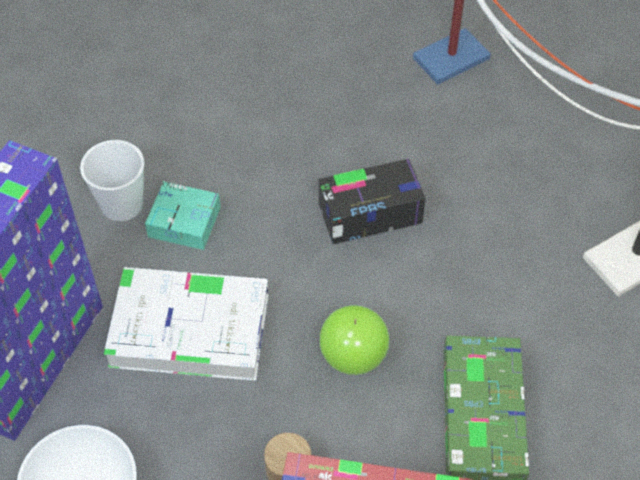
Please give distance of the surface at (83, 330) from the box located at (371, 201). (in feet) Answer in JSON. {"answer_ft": 1.3}
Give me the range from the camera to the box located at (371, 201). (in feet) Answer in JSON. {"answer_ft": 4.7}
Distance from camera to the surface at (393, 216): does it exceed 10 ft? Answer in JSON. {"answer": false}
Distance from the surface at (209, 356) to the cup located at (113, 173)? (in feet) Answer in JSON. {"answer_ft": 1.0}
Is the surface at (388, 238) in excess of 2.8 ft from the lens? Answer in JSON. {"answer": true}
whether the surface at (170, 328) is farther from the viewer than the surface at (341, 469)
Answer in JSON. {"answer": true}
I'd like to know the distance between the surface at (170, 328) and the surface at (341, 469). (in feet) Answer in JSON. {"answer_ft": 1.4}
